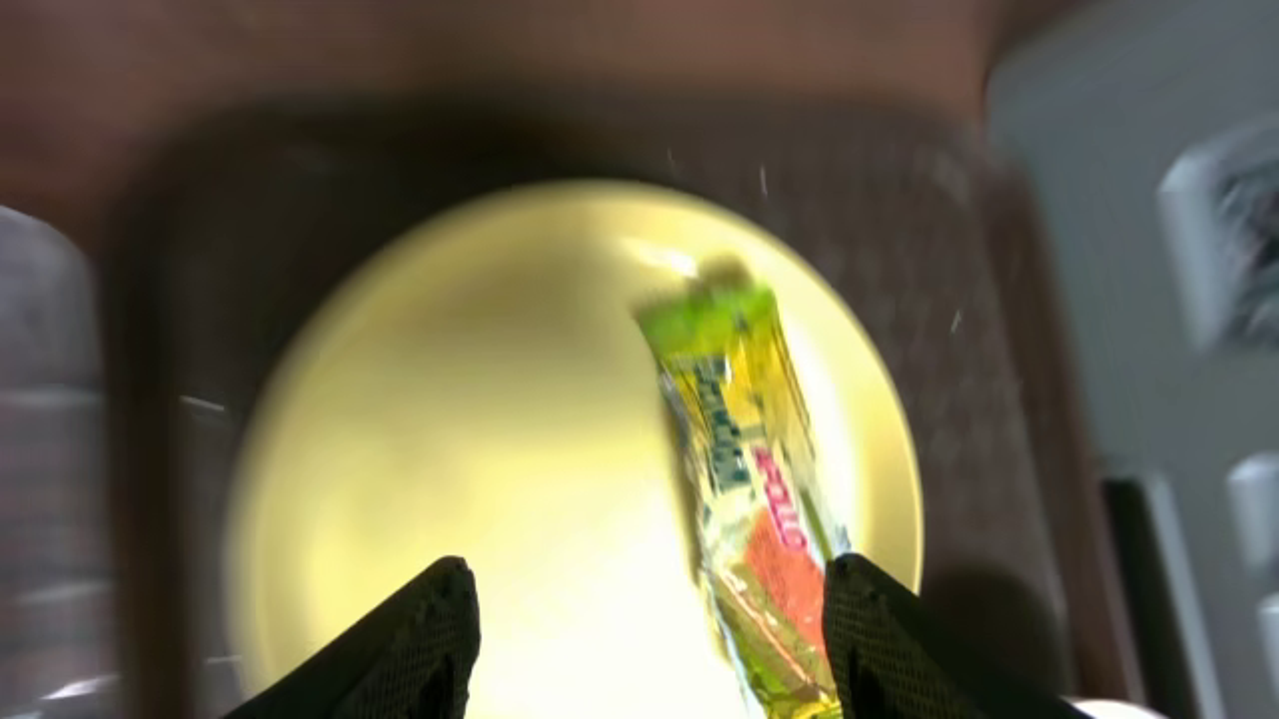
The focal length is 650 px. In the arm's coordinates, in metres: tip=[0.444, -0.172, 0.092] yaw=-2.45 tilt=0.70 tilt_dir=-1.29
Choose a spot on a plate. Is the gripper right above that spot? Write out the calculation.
Plate: at (460, 428)
Going straight down, the gripper lands at: (532, 536)
Error right in the picture ≈ -0.021 m
Error up in the picture ≈ 0.029 m
Picture right, in the arm's axes = (cos(yaw), sin(yaw)) = (cos(-2.45), sin(-2.45)) = (-0.770, -0.638)
Picture up, in the arm's axes = (-sin(yaw), cos(yaw)) = (0.638, -0.770)
Move = error right · picture right + error up · picture up = -0.021 · (-0.770, -0.638) + 0.029 · (0.638, -0.770) = (0.035, -0.009) m
New position = tip + move = (0.444, -0.172) + (0.035, -0.009) = (0.479, -0.181) m
Length of the move = √(0.035² + (-0.009)²) = 0.036 m
Lined up (within 0.02 m)? 0.036 ≥ 0.02, so no
